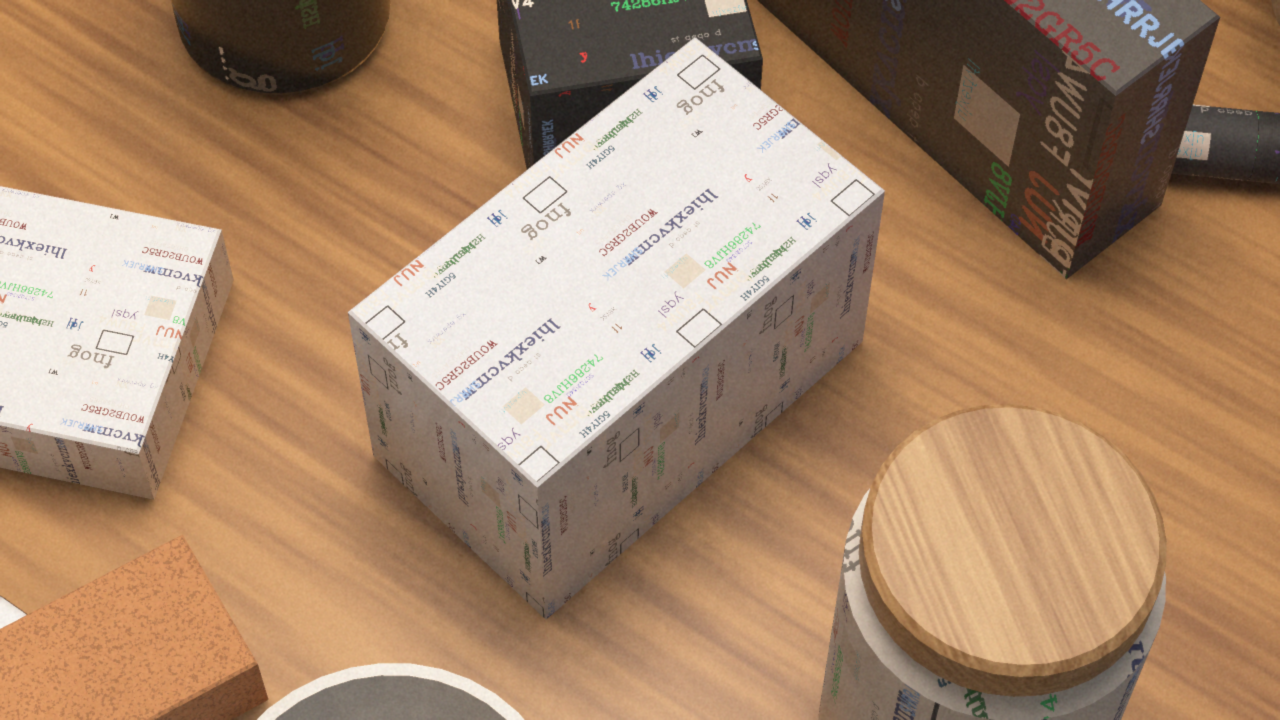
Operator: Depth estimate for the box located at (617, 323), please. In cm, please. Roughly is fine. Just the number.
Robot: 67
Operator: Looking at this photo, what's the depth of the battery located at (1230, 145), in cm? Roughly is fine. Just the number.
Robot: 77
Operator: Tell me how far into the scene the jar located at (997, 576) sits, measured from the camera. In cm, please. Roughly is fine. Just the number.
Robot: 58
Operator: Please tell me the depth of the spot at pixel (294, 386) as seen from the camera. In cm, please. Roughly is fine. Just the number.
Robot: 75
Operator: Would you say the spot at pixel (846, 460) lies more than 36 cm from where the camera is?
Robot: yep
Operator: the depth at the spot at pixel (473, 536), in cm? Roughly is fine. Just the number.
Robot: 71
